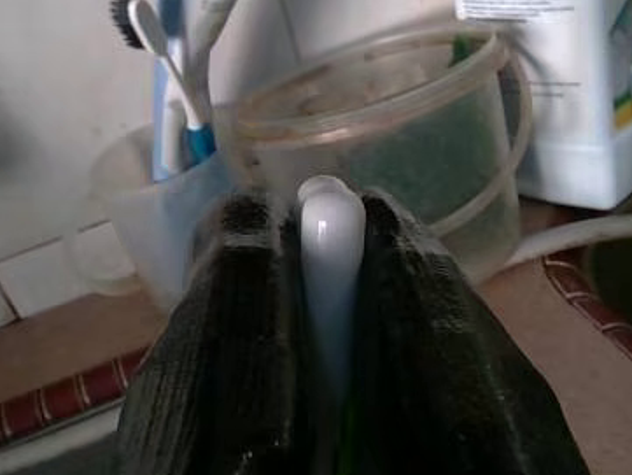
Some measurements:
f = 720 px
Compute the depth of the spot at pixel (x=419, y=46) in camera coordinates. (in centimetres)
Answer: 32.6
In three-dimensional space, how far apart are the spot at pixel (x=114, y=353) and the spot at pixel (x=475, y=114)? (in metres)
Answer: 0.199
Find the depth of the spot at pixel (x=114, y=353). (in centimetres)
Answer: 33.9
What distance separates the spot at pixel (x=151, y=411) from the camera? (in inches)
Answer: 2.5
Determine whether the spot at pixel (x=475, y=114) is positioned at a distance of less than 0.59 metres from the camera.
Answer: Yes.
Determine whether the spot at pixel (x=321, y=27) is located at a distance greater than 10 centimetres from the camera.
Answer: Yes.
